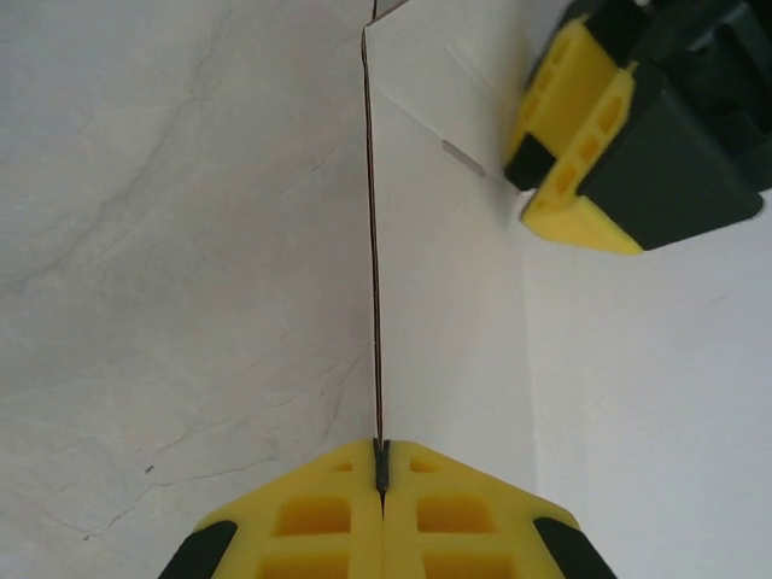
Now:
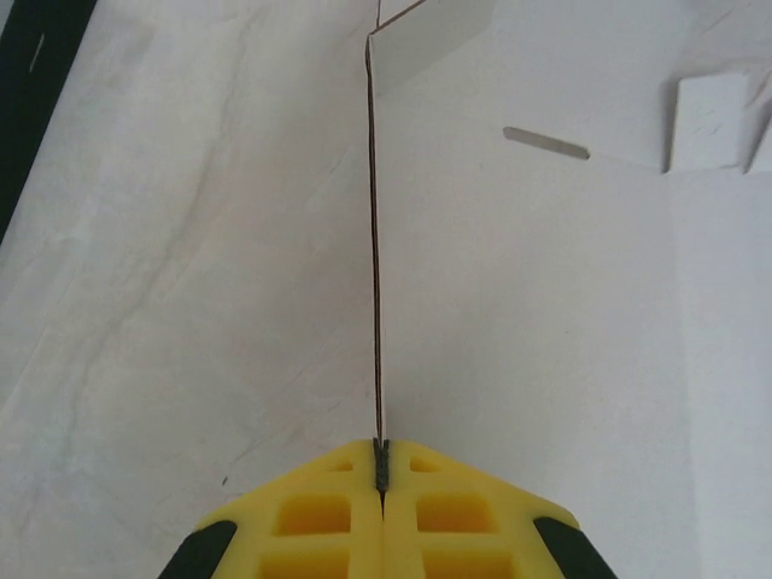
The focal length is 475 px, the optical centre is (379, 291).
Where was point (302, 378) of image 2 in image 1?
[254, 370]
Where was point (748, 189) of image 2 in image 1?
[655, 265]
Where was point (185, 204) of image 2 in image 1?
[134, 163]
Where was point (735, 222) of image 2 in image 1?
[644, 288]
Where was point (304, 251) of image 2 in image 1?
[273, 242]
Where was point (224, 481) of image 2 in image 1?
[149, 470]
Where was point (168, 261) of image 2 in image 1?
[103, 222]
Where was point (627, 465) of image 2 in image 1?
[543, 470]
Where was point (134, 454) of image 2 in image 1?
[28, 435]
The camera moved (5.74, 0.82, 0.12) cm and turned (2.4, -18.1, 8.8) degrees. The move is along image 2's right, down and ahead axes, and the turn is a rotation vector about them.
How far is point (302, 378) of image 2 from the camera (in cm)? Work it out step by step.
Match in image 1: (254, 370)
Lens distortion: small
Without the rotation = (254, 370) rotated by (-2.4, 18.1, -8.8) degrees = (421, 395)
Disparity in x = 421 - 302 = 119 px
Pixels from centre = 421 - 379 = 42 px
Depth = (focal length · move right - pixels from centre · move ahead) / disparity = (475 · 5.74 - 42 · 0.12) / 119 = (2726.5 - 5.04) / 119 = 2721.46 / 119 = 22.9 cm
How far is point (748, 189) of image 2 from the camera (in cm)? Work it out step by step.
Match in image 1: (655, 265)
Lens distortion: small
Without the rotation = (655, 265) rotated by (-2.4, 18.1, -8.8) degrees = (900, 212)
Disparity in x = 900 - 748 = 152 px
Pixels from centre = 900 - 379 = 521 px
Depth = (focal length · move right - pixels from centre · move ahead) / disparity = (475 · 5.74 - 521 · 0.12) / 152 = (2726.5 - 62.52) / 152 = 2663.98 / 152 = 17.5 cm
